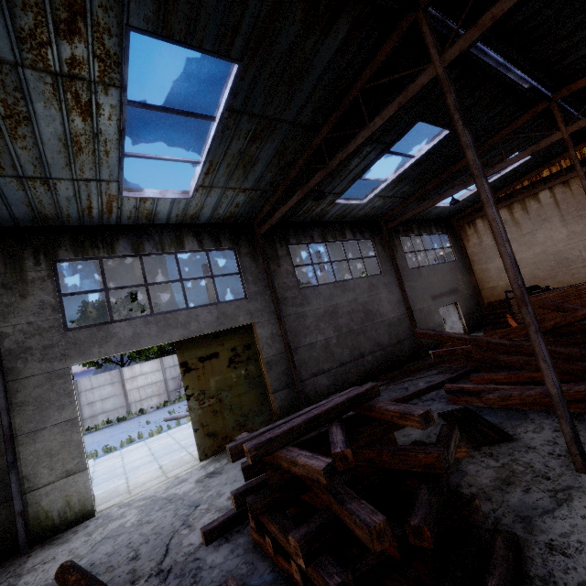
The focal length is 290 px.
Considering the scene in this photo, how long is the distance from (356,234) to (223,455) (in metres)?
11.5

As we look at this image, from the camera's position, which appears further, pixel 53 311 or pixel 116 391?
pixel 116 391

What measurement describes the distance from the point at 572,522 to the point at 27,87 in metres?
10.4

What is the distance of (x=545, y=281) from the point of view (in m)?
17.4

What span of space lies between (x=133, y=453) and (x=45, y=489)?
583 centimetres

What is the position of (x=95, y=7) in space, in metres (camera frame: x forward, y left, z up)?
(4.25, 2.86, 4.14)

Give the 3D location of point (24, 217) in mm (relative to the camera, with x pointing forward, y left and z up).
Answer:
(7758, 7115, 2000)

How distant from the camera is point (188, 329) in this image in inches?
382

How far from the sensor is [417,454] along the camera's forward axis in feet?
13.4

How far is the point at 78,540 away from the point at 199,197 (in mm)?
9186

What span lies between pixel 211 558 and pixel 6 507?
217 inches

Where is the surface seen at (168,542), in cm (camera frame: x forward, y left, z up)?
(561, 238, -478)

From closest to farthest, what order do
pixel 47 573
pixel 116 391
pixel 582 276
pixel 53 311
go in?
pixel 47 573
pixel 53 311
pixel 582 276
pixel 116 391

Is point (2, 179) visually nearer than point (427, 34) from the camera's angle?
No

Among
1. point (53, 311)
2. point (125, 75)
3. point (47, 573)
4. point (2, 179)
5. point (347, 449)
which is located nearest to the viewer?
point (347, 449)

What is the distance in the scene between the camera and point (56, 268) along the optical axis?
8.27 metres

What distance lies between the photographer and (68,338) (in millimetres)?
7996

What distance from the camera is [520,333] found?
9.41 metres

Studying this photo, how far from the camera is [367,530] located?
2.94 metres

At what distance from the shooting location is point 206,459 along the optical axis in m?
9.29

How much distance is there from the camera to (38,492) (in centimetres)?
702

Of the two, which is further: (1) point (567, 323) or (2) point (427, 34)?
(1) point (567, 323)

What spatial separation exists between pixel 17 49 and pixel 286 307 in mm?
9455
